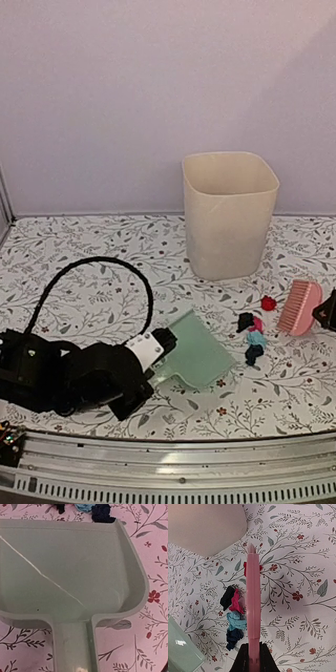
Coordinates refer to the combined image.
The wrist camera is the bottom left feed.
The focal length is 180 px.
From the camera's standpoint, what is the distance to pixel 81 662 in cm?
10.7

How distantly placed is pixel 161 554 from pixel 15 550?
0.644 ft

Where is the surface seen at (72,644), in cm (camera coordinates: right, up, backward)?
(-0.7, -3.5, -11.0)

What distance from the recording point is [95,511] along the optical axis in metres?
0.269

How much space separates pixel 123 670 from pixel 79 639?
0.113m

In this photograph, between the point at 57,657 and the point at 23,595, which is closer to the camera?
the point at 57,657

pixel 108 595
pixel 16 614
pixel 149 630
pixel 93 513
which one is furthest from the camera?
pixel 93 513

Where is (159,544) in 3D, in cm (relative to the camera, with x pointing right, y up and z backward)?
(11.3, 6.4, -25.6)

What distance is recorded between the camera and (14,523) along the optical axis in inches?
6.91

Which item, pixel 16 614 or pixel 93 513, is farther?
pixel 93 513

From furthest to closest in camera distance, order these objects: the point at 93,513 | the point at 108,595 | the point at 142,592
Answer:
the point at 93,513 → the point at 108,595 → the point at 142,592

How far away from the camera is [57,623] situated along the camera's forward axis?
115 mm

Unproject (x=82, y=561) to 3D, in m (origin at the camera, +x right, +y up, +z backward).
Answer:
(-0.001, 0.024, -0.174)

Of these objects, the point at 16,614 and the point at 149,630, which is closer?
the point at 16,614

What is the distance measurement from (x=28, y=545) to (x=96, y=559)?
0.220 ft

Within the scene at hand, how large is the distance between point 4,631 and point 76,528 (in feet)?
0.519

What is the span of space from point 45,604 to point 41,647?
0.088 m

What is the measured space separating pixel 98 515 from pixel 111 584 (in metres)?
0.146

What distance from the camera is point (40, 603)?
147mm

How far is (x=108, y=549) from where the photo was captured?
188 mm

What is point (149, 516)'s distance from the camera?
0.278 m

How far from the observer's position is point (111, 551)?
187 mm

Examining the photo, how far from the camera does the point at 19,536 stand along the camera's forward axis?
6.70 inches
